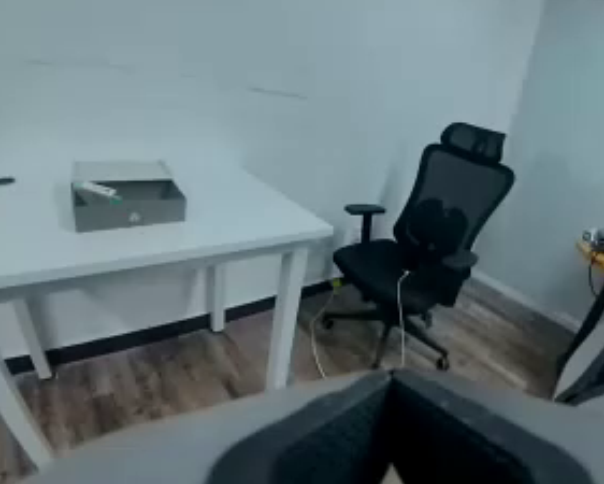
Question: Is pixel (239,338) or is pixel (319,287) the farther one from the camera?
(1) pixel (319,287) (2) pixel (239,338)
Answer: (1)

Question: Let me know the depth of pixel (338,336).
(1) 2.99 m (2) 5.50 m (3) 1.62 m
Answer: (3)

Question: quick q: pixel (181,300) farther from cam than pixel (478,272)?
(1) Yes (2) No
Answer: (2)

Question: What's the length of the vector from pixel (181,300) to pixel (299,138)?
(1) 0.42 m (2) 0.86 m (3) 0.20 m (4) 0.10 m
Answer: (2)

